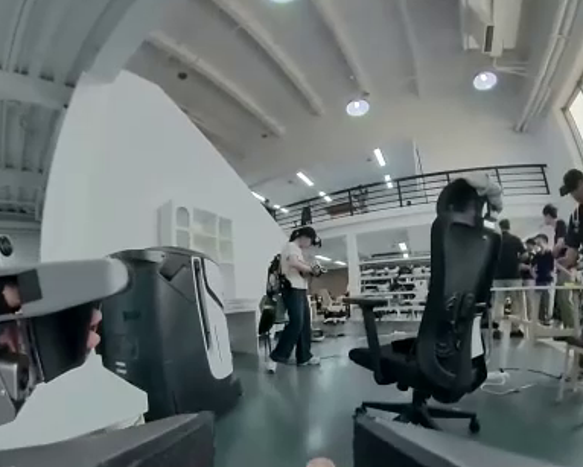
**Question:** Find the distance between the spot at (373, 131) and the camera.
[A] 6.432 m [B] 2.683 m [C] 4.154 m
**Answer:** [A]

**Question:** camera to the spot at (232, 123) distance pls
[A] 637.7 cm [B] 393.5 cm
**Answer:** [A]

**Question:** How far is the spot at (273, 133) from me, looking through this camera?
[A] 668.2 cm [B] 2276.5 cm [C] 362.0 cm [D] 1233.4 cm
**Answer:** [A]

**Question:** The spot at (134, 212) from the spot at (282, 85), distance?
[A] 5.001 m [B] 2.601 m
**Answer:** [A]

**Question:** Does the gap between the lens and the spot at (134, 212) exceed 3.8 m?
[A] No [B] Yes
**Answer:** [A]

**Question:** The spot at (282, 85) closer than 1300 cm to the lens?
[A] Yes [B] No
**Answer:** [A]

